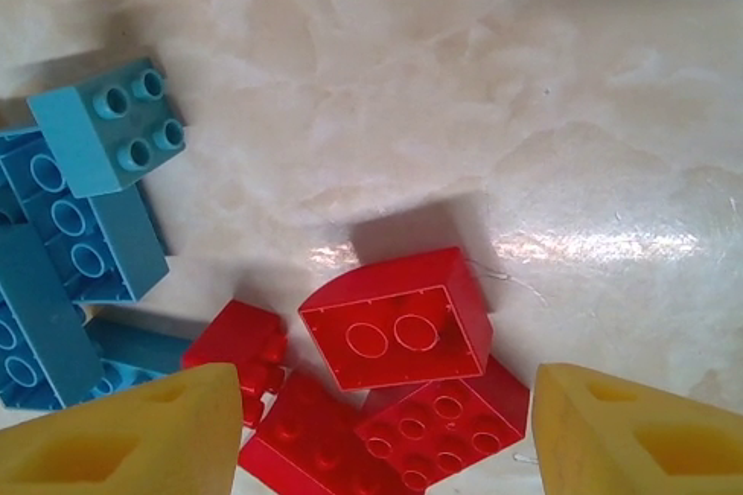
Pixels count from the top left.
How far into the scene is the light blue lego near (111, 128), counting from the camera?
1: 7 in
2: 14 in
1: 7 in
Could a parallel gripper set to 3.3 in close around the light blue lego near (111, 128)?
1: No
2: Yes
2: Yes
